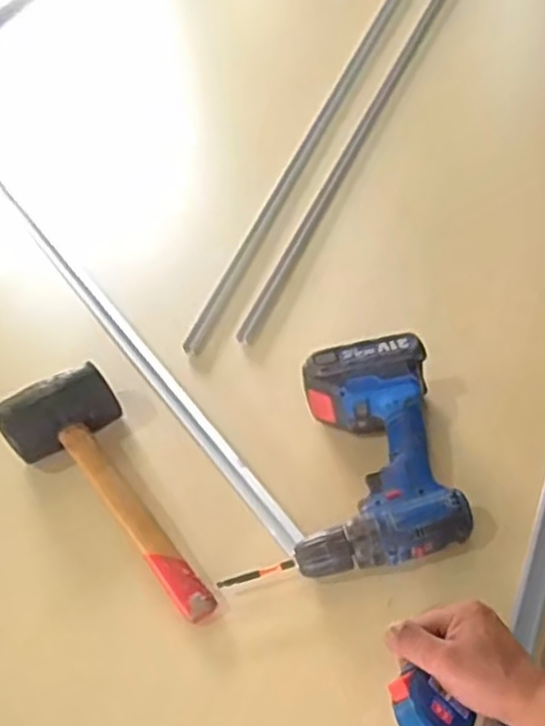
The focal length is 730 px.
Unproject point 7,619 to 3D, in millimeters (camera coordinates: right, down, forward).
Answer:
(-240, 236, 681)

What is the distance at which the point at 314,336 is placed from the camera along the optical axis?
859 millimetres

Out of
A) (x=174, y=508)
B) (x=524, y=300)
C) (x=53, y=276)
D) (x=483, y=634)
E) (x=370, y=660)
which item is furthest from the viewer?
(x=53, y=276)

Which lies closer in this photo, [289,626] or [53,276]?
[289,626]

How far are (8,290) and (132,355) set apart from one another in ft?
0.740

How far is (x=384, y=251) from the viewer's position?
3.117ft

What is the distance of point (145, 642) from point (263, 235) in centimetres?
55.6

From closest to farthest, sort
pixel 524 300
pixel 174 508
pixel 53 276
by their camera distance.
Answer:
1. pixel 174 508
2. pixel 524 300
3. pixel 53 276

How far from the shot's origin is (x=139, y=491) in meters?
0.750

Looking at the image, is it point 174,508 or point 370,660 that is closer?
point 370,660

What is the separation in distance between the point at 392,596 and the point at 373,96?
2.927ft

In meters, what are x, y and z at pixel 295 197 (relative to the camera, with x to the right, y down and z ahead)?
(0.041, -0.204, 1.059)

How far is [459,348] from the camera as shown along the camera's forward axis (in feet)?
2.619

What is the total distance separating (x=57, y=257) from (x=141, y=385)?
0.272m

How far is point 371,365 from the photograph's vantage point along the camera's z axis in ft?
2.360

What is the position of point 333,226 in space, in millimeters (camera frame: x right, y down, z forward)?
(86, -163, 1005)

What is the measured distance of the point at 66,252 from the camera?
105.2cm

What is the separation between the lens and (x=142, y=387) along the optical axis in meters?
0.855

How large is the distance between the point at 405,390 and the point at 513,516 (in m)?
0.160

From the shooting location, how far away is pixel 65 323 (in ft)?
3.142

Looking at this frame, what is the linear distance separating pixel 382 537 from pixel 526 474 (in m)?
0.162

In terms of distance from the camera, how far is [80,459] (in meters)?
0.746
